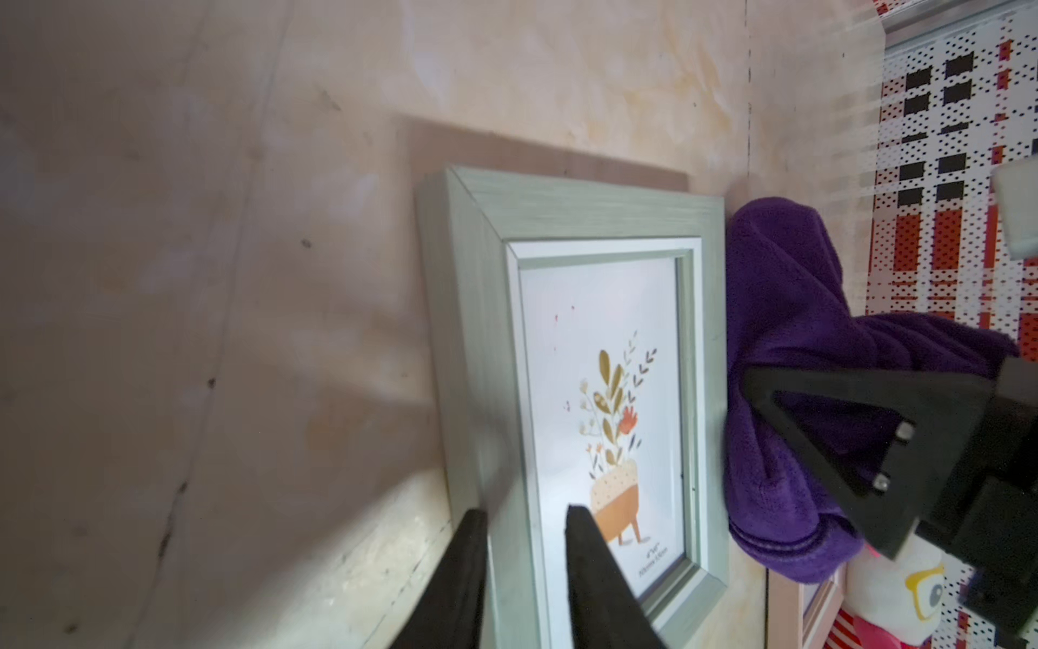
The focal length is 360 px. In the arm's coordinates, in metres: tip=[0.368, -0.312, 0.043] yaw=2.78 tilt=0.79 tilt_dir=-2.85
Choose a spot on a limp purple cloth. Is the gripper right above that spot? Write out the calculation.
Limp purple cloth: at (791, 323)
Spot straight below the gripper: (505, 513)
Error right in the image ≈ 0.157 m
Error up in the image ≈ 0.046 m
Image right, in the arm's axes = (cos(yaw), sin(yaw)) = (cos(2.78), sin(2.78)) = (-0.935, 0.354)
Image up, in the arm's axes = (-sin(yaw), cos(yaw)) = (-0.354, -0.935)
Move = error right × image right + error up × image up = 0.157 × (-0.935, 0.354) + 0.046 × (-0.354, -0.935) = (-0.163, 0.013) m
Goal = tip + move = (0.368, -0.312) + (-0.163, 0.013) = (0.205, -0.299) m
Length of the move = √((-0.163)² + 0.013²) = 0.164 m
Lined up (within 0.02 m)? 0.164 ≥ 0.02, so no
